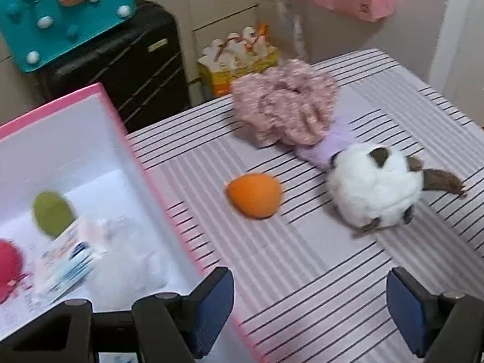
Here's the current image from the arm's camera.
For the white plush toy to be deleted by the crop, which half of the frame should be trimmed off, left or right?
Right.

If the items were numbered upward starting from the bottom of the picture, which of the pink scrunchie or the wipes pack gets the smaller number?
The wipes pack.

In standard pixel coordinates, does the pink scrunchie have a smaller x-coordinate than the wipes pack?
No.

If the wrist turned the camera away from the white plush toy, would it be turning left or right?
Left.

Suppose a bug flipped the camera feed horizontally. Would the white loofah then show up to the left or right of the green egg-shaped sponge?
Left.

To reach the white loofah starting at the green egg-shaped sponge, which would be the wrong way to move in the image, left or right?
Left.

